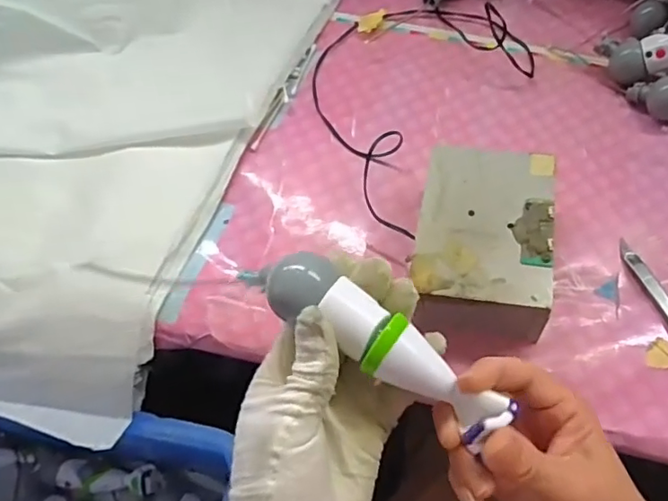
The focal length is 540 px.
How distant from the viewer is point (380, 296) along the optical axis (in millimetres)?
280

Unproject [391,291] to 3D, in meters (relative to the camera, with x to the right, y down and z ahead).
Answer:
(0.032, 0.021, 0.280)

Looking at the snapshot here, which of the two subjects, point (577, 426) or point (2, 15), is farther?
point (2, 15)

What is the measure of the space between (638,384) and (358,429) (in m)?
0.202

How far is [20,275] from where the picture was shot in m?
0.467

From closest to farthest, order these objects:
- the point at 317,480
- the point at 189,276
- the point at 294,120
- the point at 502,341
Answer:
the point at 317,480 < the point at 502,341 < the point at 189,276 < the point at 294,120

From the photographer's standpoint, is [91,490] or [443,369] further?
[91,490]

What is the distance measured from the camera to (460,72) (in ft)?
1.630

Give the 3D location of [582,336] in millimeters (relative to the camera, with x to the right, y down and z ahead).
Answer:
(175, 60, 360)

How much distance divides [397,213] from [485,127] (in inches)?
4.55

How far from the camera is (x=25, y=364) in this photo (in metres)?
0.471

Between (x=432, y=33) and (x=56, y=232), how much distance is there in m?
0.385

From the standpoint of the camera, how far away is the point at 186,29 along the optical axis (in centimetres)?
58.5

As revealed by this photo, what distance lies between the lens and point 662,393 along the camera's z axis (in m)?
0.335

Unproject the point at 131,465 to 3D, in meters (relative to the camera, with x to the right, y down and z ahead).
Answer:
(-0.214, 0.233, 0.628)

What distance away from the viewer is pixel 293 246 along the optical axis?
43.2 centimetres

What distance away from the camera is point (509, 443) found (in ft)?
0.798

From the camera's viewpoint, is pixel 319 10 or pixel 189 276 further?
pixel 319 10

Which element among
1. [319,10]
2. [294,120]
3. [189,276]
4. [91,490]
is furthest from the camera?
[91,490]

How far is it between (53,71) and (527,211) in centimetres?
49.8

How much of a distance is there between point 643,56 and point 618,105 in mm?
45

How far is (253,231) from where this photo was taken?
0.446m

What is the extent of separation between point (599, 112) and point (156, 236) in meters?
0.387
